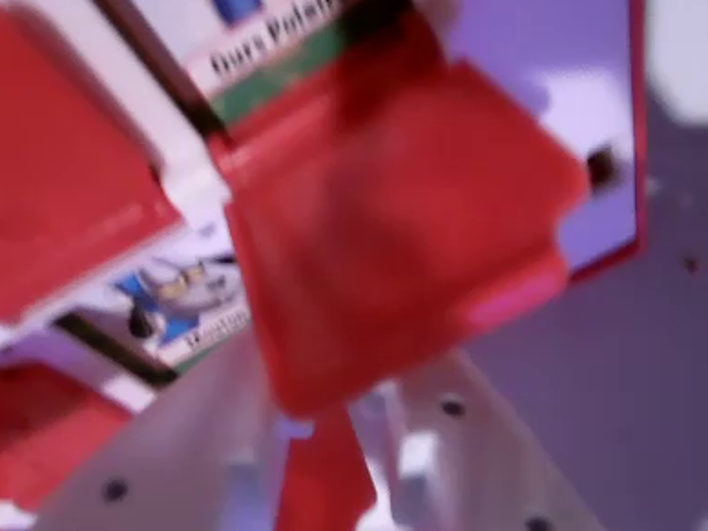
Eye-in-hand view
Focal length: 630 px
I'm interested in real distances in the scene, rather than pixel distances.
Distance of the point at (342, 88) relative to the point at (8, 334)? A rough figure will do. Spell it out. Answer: five centimetres
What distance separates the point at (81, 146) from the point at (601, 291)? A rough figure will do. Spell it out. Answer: nine centimetres
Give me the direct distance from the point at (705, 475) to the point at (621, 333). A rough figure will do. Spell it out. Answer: three centimetres
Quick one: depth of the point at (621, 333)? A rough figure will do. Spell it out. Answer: twelve centimetres
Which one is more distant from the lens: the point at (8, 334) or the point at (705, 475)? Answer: the point at (705, 475)
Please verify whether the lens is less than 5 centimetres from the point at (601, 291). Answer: no
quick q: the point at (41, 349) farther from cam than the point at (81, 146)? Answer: yes
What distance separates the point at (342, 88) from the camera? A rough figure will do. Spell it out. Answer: seven centimetres
